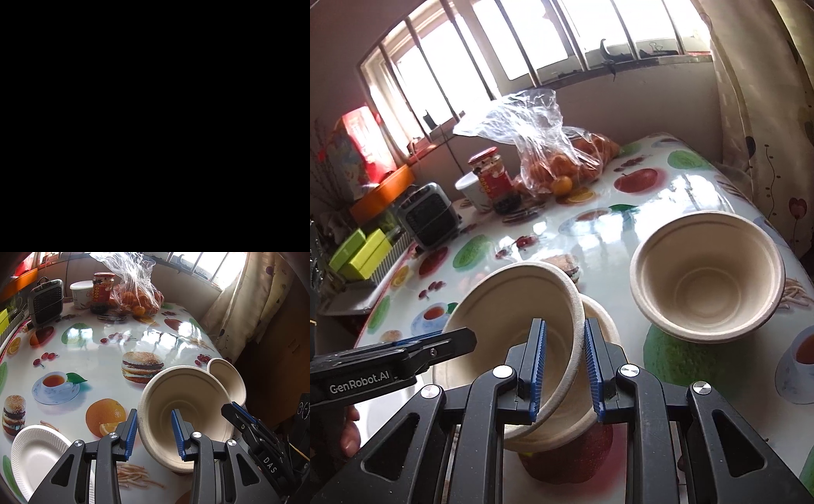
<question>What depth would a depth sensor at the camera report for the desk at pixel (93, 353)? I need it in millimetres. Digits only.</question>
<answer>221</answer>
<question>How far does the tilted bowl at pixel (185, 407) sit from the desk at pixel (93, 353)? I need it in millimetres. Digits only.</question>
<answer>207</answer>
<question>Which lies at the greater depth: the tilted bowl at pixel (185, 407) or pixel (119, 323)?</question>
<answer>pixel (119, 323)</answer>
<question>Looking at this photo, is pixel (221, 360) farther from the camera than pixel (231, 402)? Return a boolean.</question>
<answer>true</answer>
